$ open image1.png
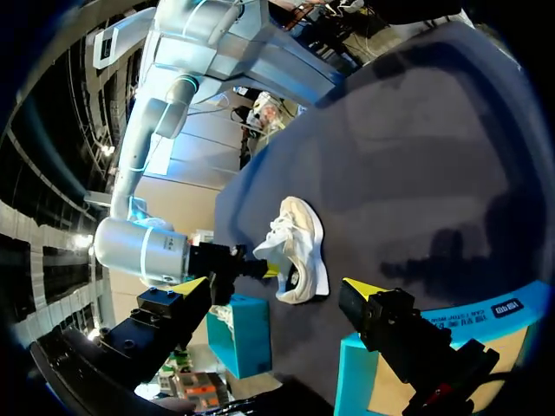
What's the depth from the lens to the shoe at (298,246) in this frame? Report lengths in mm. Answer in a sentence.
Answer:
Judging by eye, the shoe at (298,246) is 409 mm from the camera.
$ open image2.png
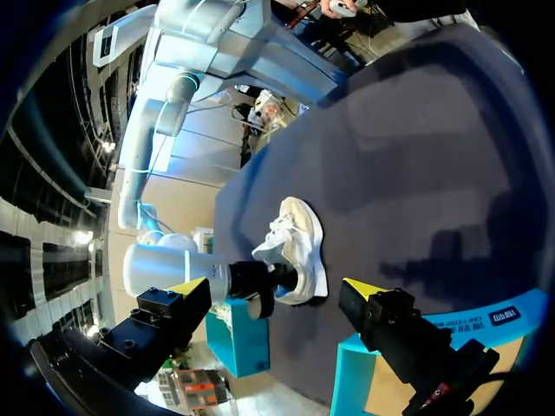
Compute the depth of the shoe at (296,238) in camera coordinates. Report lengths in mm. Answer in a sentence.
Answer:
The depth of the shoe at (296,238) is 418 mm.
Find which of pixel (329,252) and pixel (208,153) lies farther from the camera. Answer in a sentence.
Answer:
Of pixel (329,252) and pixel (208,153), the one sitting further away is pixel (208,153).
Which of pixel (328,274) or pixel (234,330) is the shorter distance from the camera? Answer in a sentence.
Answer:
For pixel (328,274) versus pixel (234,330), closer to the camera is pixel (328,274).
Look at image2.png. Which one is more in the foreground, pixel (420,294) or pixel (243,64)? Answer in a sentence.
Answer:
Of pixel (420,294) and pixel (243,64), nearest the camera position is pixel (420,294).
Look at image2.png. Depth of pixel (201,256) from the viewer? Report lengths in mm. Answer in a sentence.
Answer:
Judging by eye, pixel (201,256) is 298 mm from the camera.
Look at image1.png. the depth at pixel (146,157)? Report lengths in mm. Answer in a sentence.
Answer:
Looking through the camera, pixel (146,157) is about 482 mm away.
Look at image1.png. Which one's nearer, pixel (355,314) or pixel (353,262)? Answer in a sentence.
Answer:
Of pixel (355,314) and pixel (353,262), the lower depth value goes to pixel (355,314).
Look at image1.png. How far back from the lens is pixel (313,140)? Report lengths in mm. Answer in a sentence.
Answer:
From the lens, pixel (313,140) is about 533 mm away.
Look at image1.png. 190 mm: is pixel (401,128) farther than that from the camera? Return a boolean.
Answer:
True
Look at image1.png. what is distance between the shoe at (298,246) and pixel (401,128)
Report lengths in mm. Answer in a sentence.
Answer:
The shoe at (298,246) and pixel (401,128) sit about 360 mm from each other.
